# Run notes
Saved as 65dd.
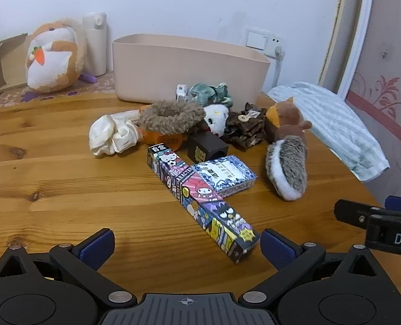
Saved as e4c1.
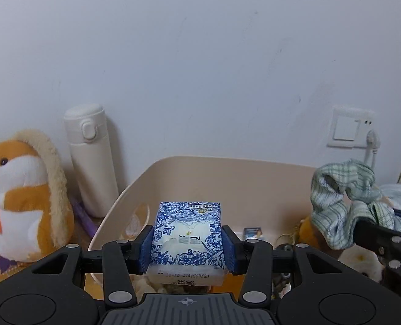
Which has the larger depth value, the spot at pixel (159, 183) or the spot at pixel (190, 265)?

the spot at pixel (159, 183)

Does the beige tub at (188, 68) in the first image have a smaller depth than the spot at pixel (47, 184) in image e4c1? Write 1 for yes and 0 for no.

0

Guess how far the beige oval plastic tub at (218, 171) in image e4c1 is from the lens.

approx. 28.7 centimetres

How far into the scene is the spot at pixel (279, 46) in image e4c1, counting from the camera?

approx. 33.2 centimetres

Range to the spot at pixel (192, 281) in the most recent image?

approx. 11.9 centimetres

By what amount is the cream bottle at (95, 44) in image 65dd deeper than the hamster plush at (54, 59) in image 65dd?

approx. 10.9 centimetres

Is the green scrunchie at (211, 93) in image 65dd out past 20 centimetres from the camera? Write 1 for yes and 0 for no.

1

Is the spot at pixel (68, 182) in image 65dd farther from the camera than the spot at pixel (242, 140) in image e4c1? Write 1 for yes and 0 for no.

0

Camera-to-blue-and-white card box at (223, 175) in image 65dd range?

approx. 24.5 centimetres

